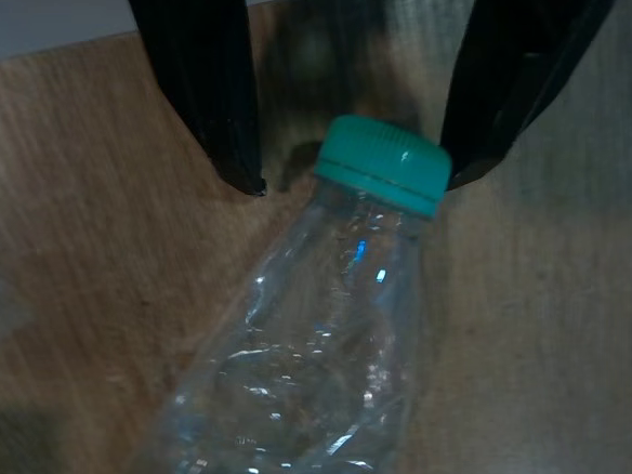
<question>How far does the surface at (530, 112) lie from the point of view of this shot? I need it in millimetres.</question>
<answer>That's 74 millimetres.</answer>
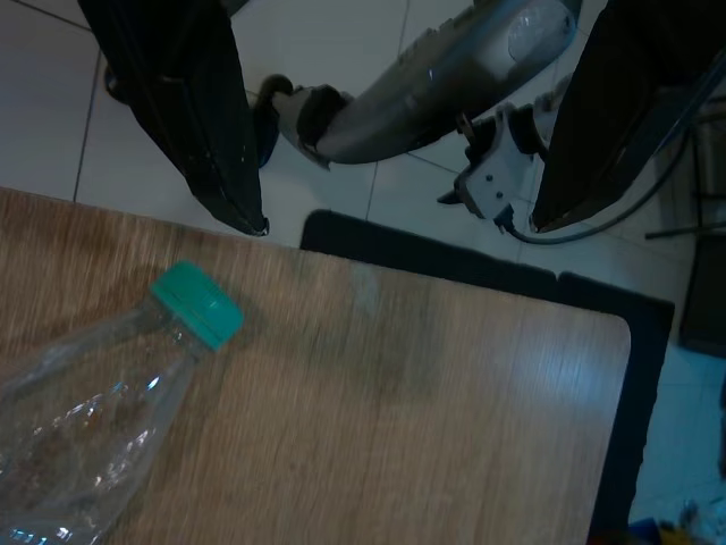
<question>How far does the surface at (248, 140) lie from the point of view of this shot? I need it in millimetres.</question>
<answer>That's 96 millimetres.</answer>
